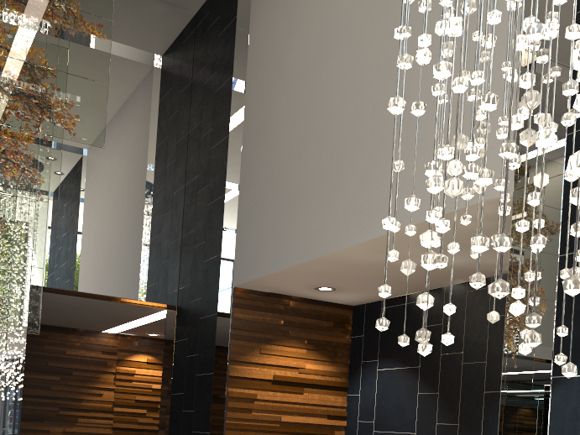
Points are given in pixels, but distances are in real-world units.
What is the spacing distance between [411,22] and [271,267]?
2.02 metres

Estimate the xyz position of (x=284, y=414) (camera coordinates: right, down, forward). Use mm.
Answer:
(-31, 1764, 6499)

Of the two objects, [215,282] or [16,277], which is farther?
[215,282]

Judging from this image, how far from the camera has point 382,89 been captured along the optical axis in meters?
5.10

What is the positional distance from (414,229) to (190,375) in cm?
516

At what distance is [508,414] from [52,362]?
300 inches

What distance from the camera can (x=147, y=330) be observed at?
31.9 ft

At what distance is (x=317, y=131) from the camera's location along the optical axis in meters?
5.74

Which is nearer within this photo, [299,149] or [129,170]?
[299,149]

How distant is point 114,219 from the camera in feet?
24.8

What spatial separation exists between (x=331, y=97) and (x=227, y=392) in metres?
2.54

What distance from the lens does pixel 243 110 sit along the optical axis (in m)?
7.01

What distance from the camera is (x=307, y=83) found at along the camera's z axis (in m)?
6.02

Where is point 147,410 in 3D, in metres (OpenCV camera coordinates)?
(-2.07, 2.72, 10.18)

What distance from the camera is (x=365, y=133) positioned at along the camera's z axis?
5.16m

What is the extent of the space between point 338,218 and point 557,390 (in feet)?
7.41

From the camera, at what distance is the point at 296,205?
228 inches

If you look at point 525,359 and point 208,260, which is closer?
point 525,359

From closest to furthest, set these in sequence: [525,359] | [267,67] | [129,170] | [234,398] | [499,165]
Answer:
1. [525,359]
2. [499,165]
3. [234,398]
4. [267,67]
5. [129,170]

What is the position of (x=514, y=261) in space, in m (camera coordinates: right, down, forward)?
(1.10, 0.22, 3.73)

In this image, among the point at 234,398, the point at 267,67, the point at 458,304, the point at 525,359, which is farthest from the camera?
the point at 267,67

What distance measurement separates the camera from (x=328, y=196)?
17.7 feet

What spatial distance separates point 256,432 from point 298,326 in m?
1.08
